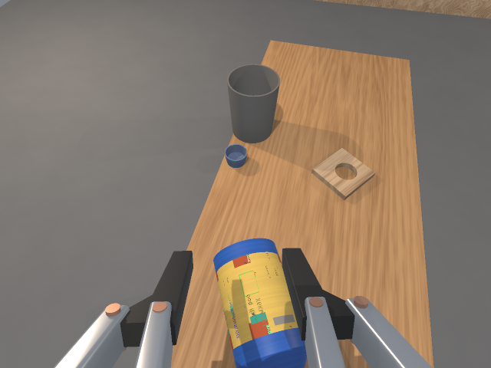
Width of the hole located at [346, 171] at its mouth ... 3.0 cm
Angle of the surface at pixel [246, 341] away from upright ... 52°
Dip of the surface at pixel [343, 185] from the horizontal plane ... 0°
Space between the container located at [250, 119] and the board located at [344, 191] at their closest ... 8.7 cm
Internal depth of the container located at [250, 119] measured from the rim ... 8.2 cm
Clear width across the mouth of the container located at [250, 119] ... 6.6 cm
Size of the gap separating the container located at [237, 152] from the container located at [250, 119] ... 2.2 cm
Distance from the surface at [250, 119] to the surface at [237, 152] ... 5.1 cm
